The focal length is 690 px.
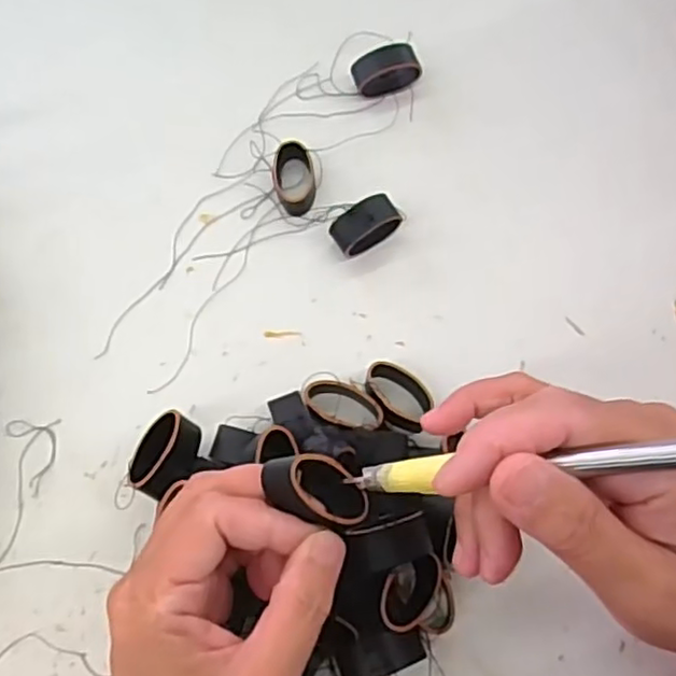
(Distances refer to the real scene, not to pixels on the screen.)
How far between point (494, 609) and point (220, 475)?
0.154 meters

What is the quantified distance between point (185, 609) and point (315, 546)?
0.162 ft

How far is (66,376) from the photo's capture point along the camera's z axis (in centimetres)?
37.2

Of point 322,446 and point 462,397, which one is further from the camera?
point 322,446

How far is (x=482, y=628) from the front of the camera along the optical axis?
12.69 inches

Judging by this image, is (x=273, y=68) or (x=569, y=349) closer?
(x=569, y=349)

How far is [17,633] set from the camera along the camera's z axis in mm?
329

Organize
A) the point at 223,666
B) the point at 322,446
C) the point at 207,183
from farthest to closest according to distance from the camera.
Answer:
the point at 207,183
the point at 322,446
the point at 223,666

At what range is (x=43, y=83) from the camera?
16.50 inches

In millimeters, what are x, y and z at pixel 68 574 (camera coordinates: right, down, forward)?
(-132, 116, 339)

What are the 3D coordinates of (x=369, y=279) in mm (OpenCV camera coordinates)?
(18, -33, 384)

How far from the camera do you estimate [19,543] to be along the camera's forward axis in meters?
0.345

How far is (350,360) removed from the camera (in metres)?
0.368

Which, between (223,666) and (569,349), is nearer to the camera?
(223,666)

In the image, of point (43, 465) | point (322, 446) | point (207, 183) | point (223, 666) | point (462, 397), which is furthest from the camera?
point (207, 183)

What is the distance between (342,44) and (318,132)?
0.064m

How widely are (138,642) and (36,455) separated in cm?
16.5

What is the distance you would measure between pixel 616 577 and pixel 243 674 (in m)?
0.122

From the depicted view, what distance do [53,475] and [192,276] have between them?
0.128 metres

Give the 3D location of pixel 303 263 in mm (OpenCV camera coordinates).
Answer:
(-20, -42, 387)

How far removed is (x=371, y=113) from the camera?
41.1cm

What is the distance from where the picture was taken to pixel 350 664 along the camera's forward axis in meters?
0.305

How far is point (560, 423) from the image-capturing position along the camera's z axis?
209 mm
